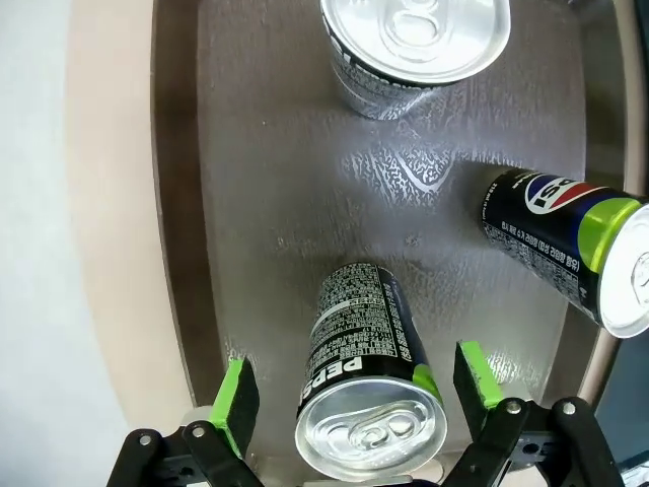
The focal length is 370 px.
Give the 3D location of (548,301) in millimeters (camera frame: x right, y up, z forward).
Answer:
(155, -29, 231)

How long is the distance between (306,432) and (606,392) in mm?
309

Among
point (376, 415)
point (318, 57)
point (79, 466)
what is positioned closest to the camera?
point (376, 415)

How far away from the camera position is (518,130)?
19.5 cm

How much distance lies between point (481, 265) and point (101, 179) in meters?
0.257

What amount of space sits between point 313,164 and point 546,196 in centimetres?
12.5

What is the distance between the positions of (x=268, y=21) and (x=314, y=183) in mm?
101

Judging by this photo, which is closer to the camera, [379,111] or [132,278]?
[379,111]

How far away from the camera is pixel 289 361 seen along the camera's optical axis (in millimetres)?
246

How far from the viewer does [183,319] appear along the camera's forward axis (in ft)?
0.701

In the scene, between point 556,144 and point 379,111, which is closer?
point 379,111

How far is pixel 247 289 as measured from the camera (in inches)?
9.02

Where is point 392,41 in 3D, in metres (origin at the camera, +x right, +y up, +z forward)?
(0.016, 0.056, 0.081)

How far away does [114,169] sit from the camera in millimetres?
206

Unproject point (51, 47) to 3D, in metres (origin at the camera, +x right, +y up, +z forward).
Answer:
(-0.204, 0.156, 0.175)

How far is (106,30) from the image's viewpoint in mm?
175

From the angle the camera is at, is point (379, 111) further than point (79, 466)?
No

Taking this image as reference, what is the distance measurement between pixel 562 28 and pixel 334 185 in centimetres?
18.9

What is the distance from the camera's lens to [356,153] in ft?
0.663

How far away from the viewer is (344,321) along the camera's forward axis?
0.149 metres

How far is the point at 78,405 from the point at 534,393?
414mm

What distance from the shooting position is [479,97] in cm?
19.0

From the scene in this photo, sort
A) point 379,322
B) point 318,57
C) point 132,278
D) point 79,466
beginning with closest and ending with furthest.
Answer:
point 379,322
point 318,57
point 132,278
point 79,466
